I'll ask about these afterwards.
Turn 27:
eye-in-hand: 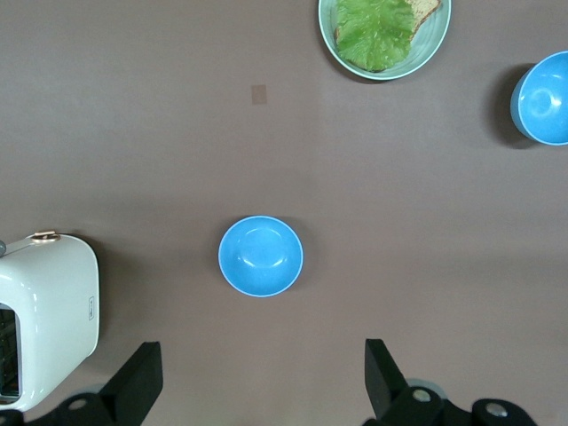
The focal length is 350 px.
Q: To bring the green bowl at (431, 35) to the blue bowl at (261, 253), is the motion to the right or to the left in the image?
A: Left
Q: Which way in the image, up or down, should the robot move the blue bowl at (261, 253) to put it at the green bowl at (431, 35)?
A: Up
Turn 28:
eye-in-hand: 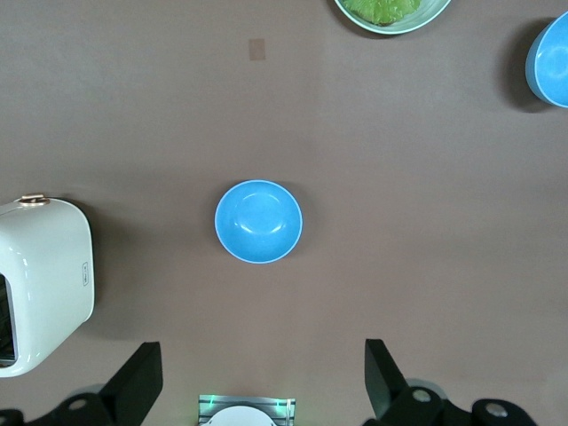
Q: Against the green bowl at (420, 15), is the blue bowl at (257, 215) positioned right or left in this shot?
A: Left
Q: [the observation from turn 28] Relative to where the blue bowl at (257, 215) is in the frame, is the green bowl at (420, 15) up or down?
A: Up
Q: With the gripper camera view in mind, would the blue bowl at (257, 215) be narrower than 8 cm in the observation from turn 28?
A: No
